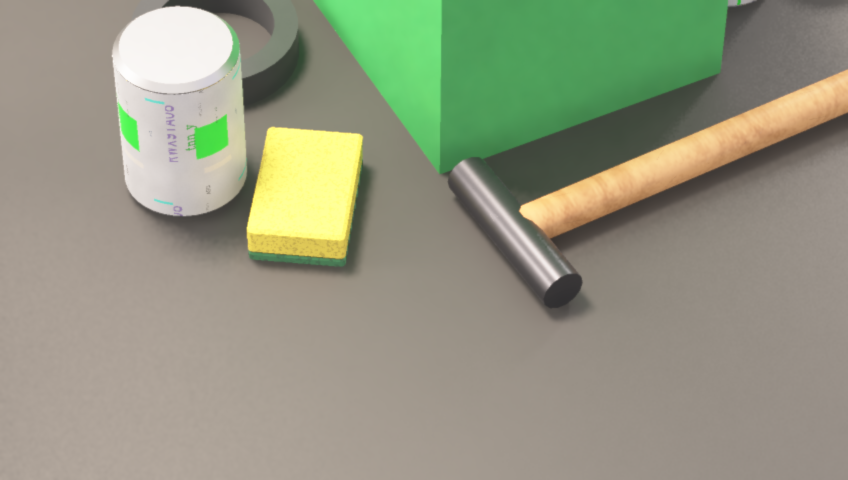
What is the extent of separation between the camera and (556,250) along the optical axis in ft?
5.46

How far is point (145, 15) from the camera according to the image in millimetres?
1676

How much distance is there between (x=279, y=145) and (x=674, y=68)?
25.5cm

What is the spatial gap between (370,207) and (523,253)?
0.11m

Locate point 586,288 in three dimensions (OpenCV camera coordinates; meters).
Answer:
(0.096, 0.029, 1.677)

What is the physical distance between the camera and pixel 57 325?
1655 mm

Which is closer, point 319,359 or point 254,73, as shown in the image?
point 319,359

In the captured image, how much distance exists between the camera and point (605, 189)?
1.70 m

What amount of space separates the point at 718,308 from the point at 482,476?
0.617 ft

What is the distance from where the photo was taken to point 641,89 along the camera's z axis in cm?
177.9

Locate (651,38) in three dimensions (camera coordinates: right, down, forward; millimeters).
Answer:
(140, -124, 1750)

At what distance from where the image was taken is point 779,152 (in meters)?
1.76

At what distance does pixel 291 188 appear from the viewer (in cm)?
169.6

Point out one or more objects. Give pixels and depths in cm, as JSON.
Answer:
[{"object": "sponge", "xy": [305, 197], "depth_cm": 169.1}, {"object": "can", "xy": [180, 111], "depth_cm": 164.7}]

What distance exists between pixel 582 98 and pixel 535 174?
2.28 inches

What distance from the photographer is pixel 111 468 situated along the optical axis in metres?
1.58

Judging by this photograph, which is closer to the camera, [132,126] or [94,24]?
[132,126]
